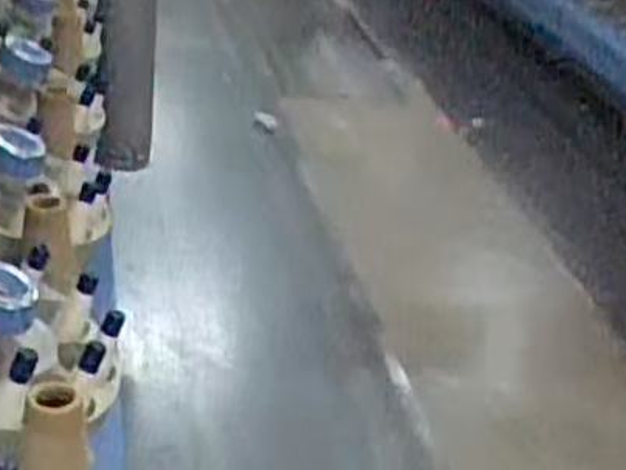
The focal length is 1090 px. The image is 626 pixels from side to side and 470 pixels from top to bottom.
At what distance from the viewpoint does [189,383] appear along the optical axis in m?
2.108

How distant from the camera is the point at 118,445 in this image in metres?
1.914

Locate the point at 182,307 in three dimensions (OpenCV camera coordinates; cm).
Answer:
(-28.2, 15.6, 232.4)

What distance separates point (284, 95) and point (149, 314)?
0.689 meters

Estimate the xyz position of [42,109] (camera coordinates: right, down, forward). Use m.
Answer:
(-0.297, -0.138, 1.189)

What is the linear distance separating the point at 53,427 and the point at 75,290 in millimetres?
233

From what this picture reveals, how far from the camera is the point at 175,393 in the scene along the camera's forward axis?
2062 mm

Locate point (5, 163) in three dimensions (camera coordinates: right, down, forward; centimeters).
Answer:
(-29.9, -7.0, 104.5)

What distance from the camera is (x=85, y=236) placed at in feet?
3.640

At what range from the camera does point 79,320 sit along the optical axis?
3.079 ft

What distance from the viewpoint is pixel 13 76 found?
124.1 cm

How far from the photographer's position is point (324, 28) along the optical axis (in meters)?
2.564

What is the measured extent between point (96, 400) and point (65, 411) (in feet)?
0.522

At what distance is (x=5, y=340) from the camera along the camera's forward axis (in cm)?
84.7

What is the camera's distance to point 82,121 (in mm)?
1297
